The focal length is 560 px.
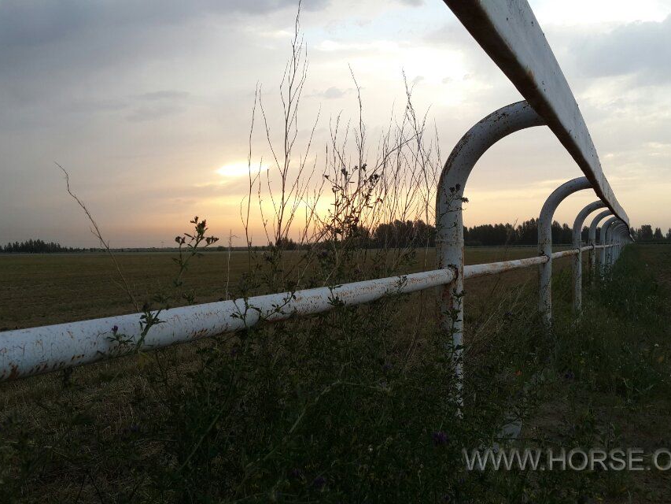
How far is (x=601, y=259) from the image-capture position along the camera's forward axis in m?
10.9

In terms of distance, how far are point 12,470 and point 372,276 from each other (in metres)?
1.94

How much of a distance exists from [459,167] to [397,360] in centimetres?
99

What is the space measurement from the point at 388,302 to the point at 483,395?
577 millimetres

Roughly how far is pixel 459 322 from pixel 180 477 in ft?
5.18

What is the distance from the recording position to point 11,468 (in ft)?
8.70

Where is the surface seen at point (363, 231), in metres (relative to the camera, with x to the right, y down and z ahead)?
(0.15, -0.12, 3.12)

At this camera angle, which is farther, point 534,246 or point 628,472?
point 534,246

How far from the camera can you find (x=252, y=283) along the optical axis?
1965 millimetres

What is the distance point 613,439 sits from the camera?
9.52 ft

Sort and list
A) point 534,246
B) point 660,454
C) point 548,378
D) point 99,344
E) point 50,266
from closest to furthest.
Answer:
1. point 99,344
2. point 660,454
3. point 548,378
4. point 534,246
5. point 50,266

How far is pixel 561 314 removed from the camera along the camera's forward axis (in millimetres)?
6076

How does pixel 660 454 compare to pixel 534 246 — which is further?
pixel 534 246

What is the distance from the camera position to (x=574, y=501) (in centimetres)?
210

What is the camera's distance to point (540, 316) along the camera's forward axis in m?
4.44

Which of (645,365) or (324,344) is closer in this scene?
(324,344)

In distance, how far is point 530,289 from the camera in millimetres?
6760

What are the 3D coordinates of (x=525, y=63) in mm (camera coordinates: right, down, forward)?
(558, -551, 1624)

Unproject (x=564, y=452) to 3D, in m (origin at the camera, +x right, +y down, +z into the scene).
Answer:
(0.96, 0.84, 2.32)

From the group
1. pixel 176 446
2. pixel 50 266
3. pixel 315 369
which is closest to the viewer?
pixel 176 446

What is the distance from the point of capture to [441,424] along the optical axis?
6.19 feet

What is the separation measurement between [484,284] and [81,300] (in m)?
10.2

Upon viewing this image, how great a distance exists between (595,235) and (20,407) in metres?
8.55
